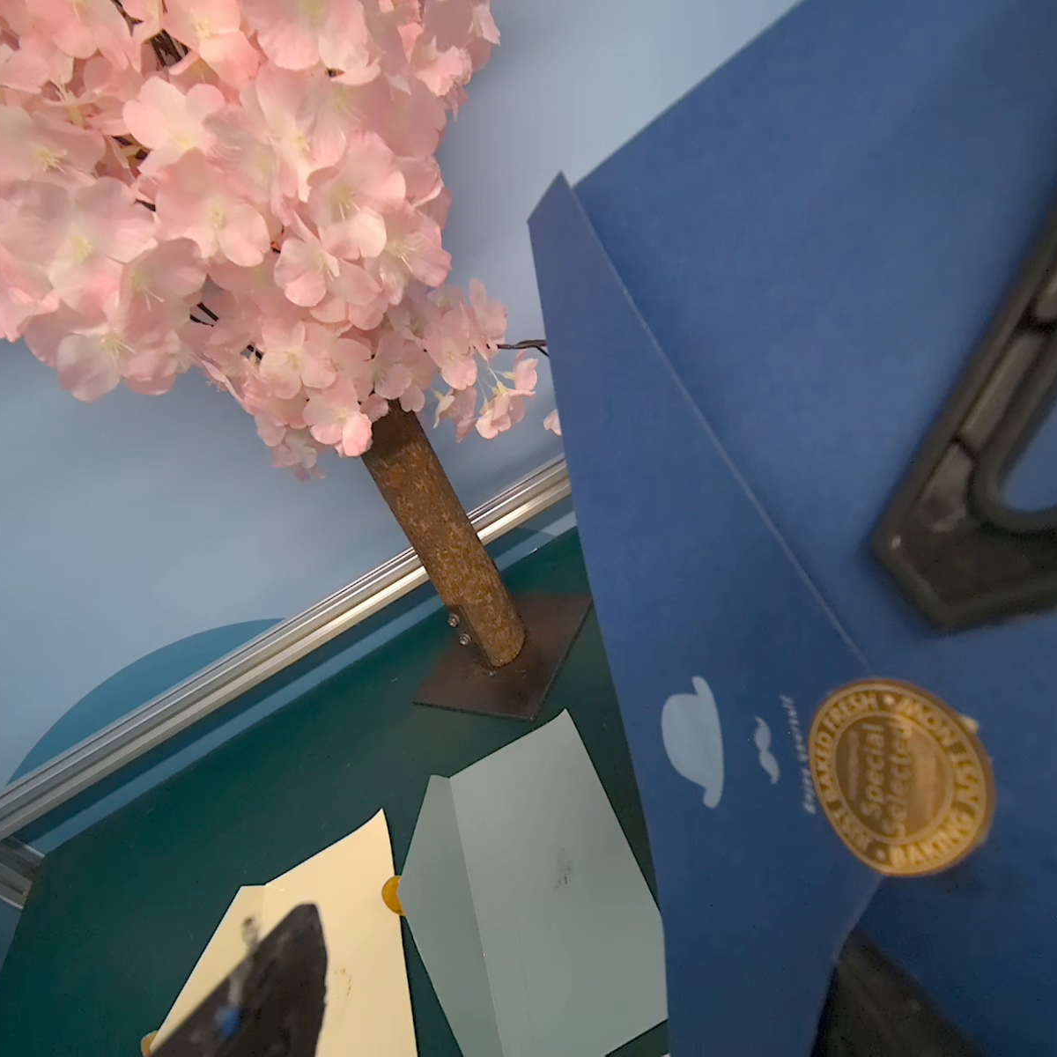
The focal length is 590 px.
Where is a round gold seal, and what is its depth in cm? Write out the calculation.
Location: (903, 776)
Edges: (823, 807), (979, 743)
Span in pixels = √((979 - 823)² + (807 - 743)²) = 169 px
Real span ≈ 2.1 cm
Distance = focal length · real span / span in pixels = 590 · 2.1 / 169 = 7.3 cm
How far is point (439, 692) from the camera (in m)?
0.54
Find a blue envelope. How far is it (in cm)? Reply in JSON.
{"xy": [779, 258], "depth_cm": 8.9}
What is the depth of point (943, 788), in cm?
7.1
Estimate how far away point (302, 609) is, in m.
0.59
